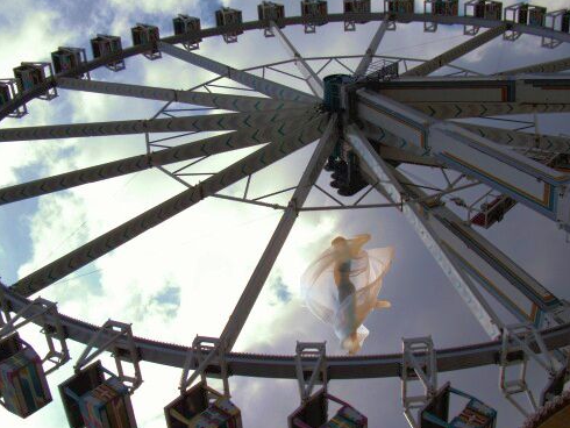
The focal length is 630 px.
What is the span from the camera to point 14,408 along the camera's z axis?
15.8 meters

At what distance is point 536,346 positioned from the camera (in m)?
14.9

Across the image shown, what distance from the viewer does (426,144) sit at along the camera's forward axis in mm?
19874

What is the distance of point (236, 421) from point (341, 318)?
704cm

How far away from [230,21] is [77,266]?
2326 centimetres

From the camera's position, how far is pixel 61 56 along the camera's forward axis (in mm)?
33290

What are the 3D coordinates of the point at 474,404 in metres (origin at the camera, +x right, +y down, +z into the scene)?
(4.10, 4.12, 13.68)

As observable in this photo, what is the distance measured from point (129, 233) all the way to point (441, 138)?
35.5ft

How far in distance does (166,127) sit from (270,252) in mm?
7966

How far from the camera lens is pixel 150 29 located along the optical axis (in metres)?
37.0

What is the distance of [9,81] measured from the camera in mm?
31628

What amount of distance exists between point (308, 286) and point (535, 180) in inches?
344

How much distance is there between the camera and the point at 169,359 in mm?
15671

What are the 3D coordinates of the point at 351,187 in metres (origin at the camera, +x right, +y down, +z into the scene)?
(2.88, -1.13, 27.03)

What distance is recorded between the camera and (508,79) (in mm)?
23211

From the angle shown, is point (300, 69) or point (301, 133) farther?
point (300, 69)

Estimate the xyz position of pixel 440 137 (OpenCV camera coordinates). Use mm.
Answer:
(4691, -2302, 18916)

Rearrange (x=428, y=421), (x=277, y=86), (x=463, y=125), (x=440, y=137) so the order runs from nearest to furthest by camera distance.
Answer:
(x=428, y=421) → (x=440, y=137) → (x=463, y=125) → (x=277, y=86)

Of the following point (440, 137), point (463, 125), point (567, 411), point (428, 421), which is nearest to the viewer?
point (567, 411)

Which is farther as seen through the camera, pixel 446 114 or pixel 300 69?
pixel 300 69

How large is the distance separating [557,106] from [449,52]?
9817 mm

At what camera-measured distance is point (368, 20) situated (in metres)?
41.4

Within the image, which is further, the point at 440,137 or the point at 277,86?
the point at 277,86
